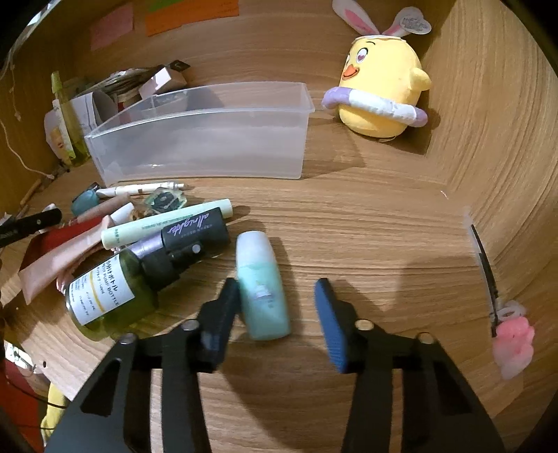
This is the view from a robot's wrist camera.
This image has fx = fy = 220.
What distance separates the spot at pixel [183, 282] from the camera (m)? No need to be exact. Number only. -> 0.13
Report the depth value at the green bottle at pixel [105, 296]. Give it in m. No need to be exact. Number only. -> 0.08
Judge whether the teal bottle at pixel [260, 275] lies more than 0.2 metres away from the camera. (Y/N) -> N.
Does the plush chick at pixel [380, 80] appear deeper in the image than the spot at pixel [427, 287]? (Y/N) -> Y.
Is the spot at pixel [298, 93] out past 0.4 metres from the camera? (Y/N) -> N.
Roughly how far is the green bottle at pixel [105, 296] from the spot at pixel [170, 181] in the actual scene (m)? No need to be exact. Number only. -> 0.17
Find the distance between the spot at pixel [240, 73] and the camera. Give it in m. No need to be exact. Number only. -> 0.33
